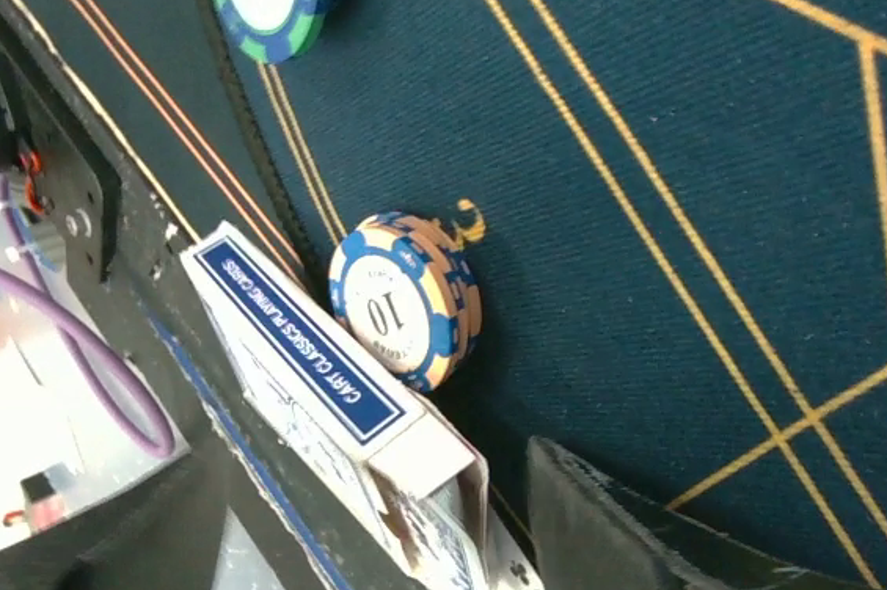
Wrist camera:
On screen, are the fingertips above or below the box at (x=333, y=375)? below
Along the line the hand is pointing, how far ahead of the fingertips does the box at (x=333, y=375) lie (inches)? 0.9 inches
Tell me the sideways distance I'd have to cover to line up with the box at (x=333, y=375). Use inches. left by 0.4 inches
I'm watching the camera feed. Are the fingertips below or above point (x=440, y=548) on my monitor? above
